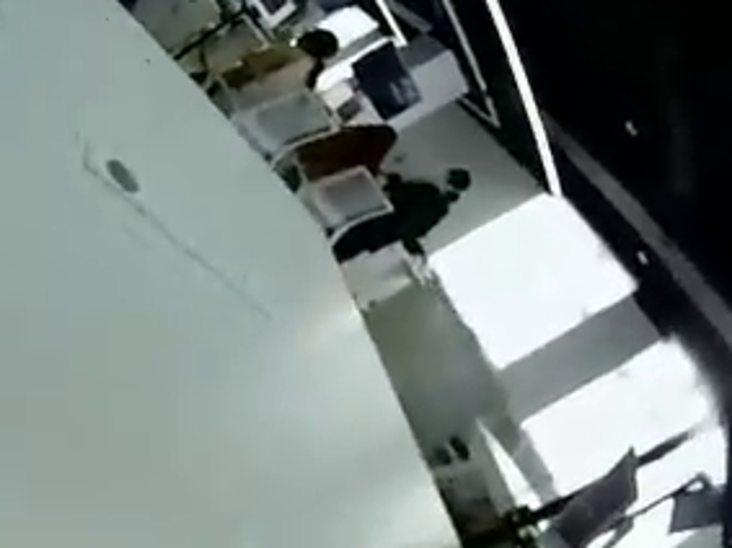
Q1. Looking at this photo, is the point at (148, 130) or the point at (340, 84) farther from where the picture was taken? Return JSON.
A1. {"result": "point at (340, 84)"}

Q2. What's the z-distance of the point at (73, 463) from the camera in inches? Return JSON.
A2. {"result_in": 9.0}

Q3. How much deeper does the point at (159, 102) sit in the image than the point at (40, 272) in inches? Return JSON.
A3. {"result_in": 16.3}

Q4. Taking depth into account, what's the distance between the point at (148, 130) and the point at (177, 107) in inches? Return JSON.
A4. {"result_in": 7.3}

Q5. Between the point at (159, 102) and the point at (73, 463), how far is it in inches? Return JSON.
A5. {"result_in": 23.6}

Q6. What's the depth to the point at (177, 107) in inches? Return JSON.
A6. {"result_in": 30.5}

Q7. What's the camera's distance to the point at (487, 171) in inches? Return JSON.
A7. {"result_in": 241.7}

